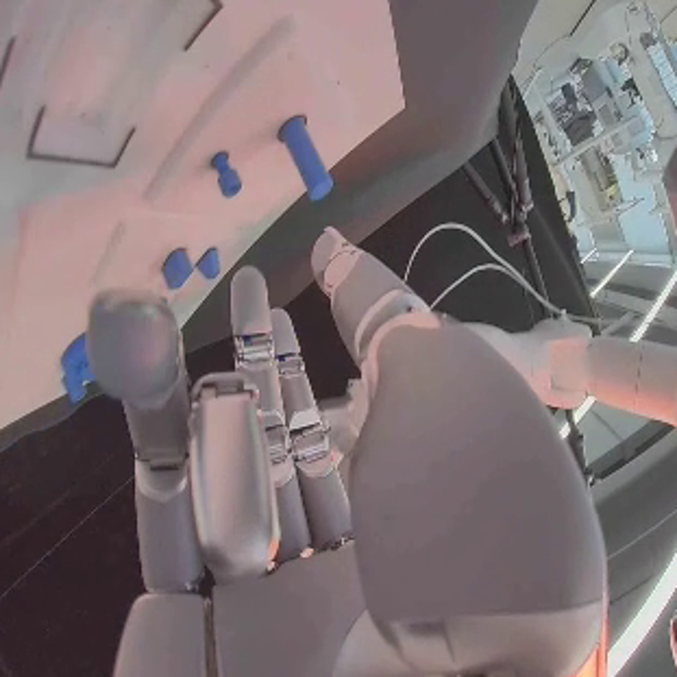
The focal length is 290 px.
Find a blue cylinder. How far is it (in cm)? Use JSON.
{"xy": [292, 133], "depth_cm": 15.6}
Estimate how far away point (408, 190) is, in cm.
52.6
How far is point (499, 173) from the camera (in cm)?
61.0
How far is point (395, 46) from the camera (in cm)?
14.9
